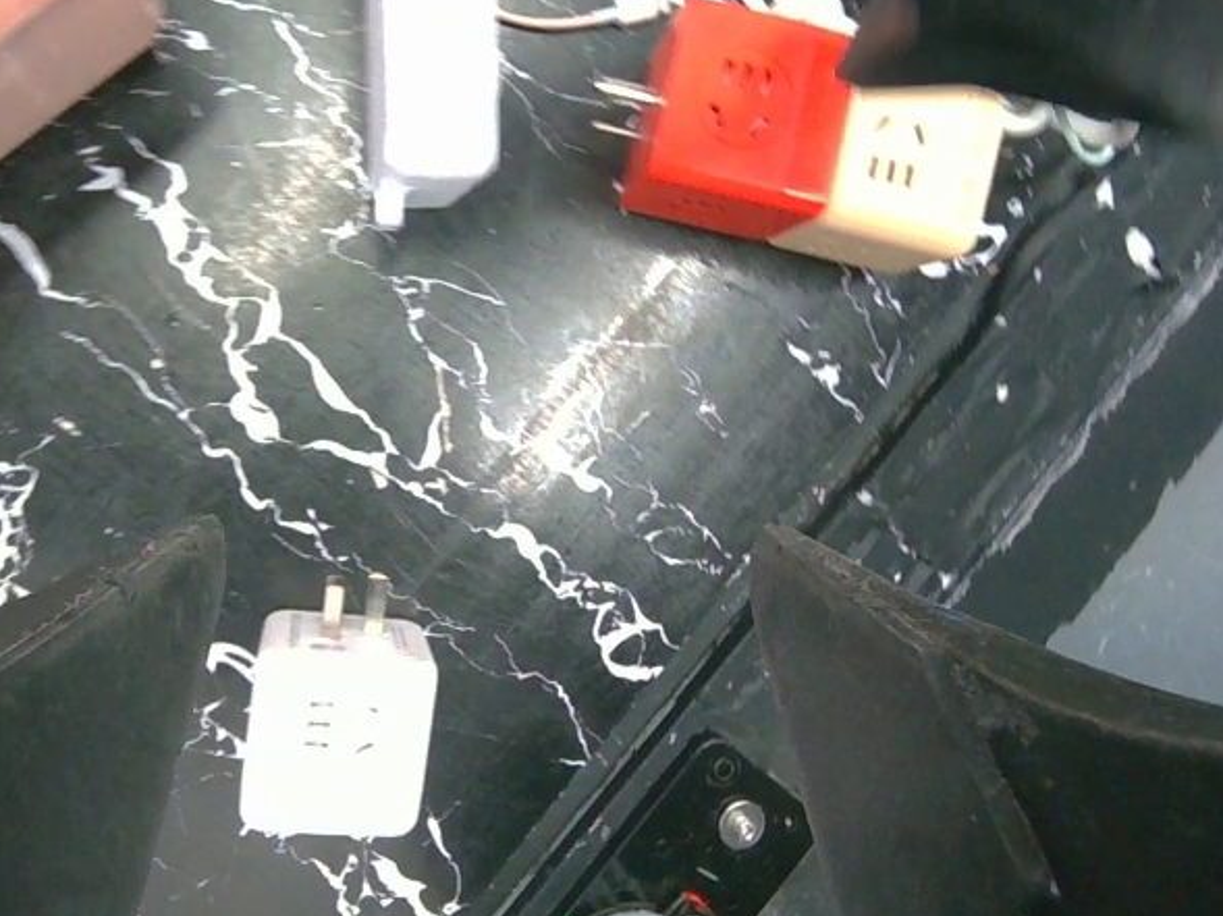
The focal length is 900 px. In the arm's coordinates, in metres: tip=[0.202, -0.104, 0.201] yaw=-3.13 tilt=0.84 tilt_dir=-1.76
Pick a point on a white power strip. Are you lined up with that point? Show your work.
White power strip: pixel (437, 156)
Spot straight below the gripper: (382, 451)
Offset right in the picture ≈ 0.008 m
Offset up in the picture ≈ 0.088 m
Picture right, in the arm's axes = (cos(yaw), sin(yaw)) = (cos(-3.13), sin(-3.13)) = (-1.000, -0.012)
Picture up, in the arm's axes = (-sin(yaw), cos(yaw)) = (0.012, -1.000)
Move = offset right × picture right + offset up × picture up = 0.008 × (-1.000, -0.012) + 0.088 × (0.012, -1.000) = (-0.007, -0.088) m
Target = tip + move = (0.202, -0.104) + (-0.007, -0.088) = (0.195, -0.192) m
Distance to move = √((-0.007)² + (-0.088)²) = 0.088 m
Lined up (within 0.02 m)? 0.088 ≥ 0.02, so no
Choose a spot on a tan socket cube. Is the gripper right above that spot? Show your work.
Tan socket cube: pixel (900, 219)
Spot straight below the gripper: (382, 451)
Offset right in the picture ≈ 0.167 m
Offset up in the picture ≈ 0.079 m
Picture right, in the arm's axes = (cos(yaw), sin(yaw)) = (cos(-3.13), sin(-3.13)) = (-1.000, -0.012)
Picture up, in the arm's axes = (-sin(yaw), cos(yaw)) = (0.012, -1.000)
Move = offset right × picture right + offset up × picture up = 0.167 × (-1.000, -0.012) + 0.079 × (0.012, -1.000) = (-0.166, -0.081) m
Target = tip + move = (0.202, -0.104) + (-0.166, -0.081) = (0.036, -0.185) m
Distance to move = √((-0.166)² + (-0.081)²) = 0.185 m
Lined up (within 0.02 m)? 0.185 ≥ 0.02, so no
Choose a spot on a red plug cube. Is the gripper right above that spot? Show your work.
Red plug cube: pixel (742, 102)
Spot straight below the gripper: (382, 451)
Offset right in the picture ≈ 0.107 m
Offset up in the picture ≈ 0.113 m
Picture right, in the arm's axes = (cos(yaw), sin(yaw)) = (cos(-3.13), sin(-3.13)) = (-1.000, -0.012)
Picture up, in the arm's axes = (-sin(yaw), cos(yaw)) = (0.012, -1.000)
Move = offset right × picture right + offset up × picture up = 0.107 × (-1.000, -0.012) + 0.113 × (0.012, -1.000) = (-0.106, -0.114) m
Target = tip + move = (0.202, -0.104) + (-0.106, -0.114) = (0.096, -0.218) m
Distance to move = √((-0.106)² + (-0.114)²) = 0.156 m
Lined up (within 0.02 m)? 0.156 ≥ 0.02, so no
